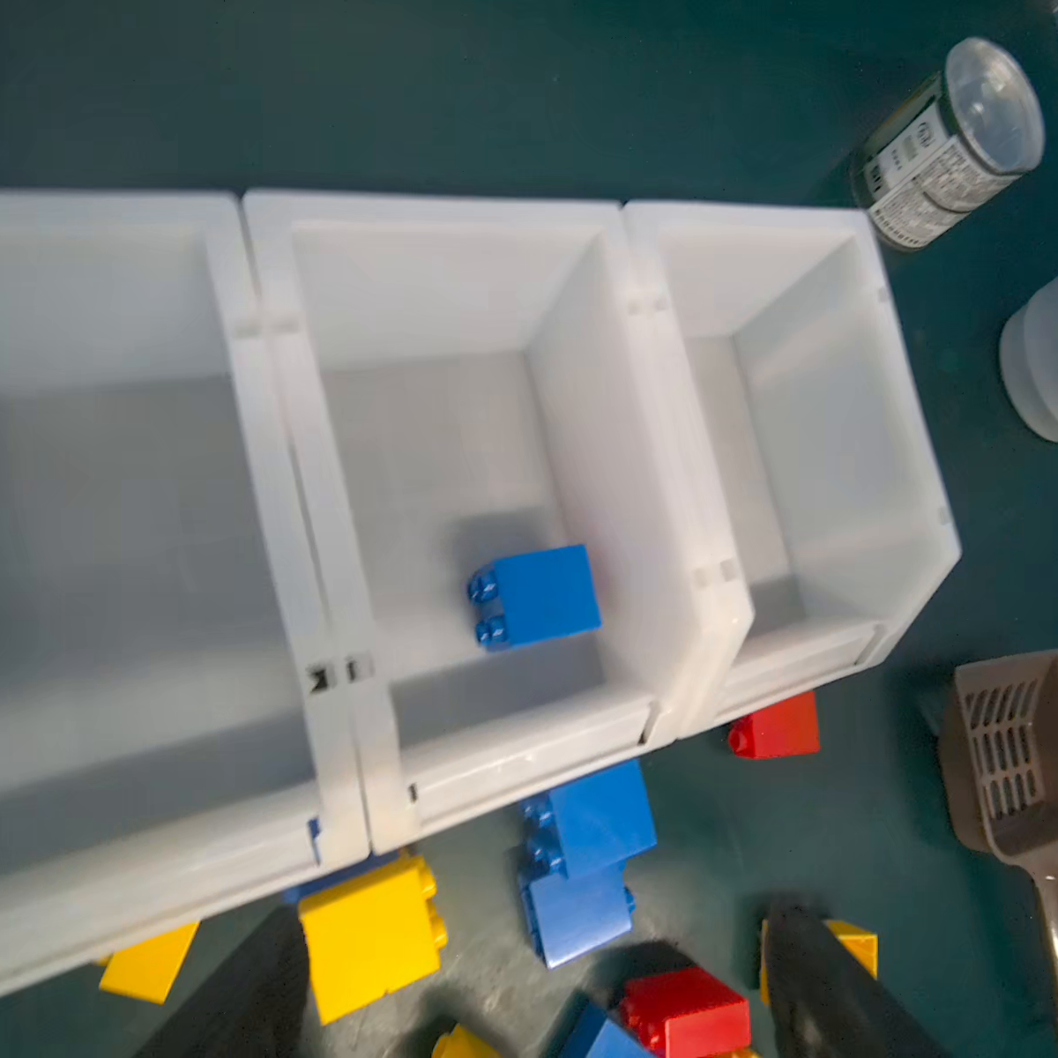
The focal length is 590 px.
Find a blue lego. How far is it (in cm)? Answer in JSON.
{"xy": [530, 592], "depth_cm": 22.0}
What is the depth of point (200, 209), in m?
0.16
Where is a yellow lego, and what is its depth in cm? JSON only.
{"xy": [371, 920], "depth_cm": 19.0}
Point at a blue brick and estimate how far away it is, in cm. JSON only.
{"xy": [577, 909], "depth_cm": 22.9}
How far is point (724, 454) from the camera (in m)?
0.30
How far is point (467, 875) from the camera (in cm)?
23.2
